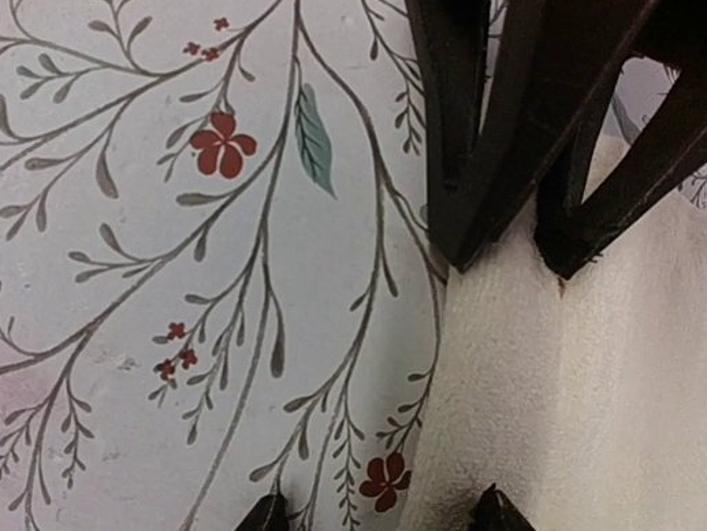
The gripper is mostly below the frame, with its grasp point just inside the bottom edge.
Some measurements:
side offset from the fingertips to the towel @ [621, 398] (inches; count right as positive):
3
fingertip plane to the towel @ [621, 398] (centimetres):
3
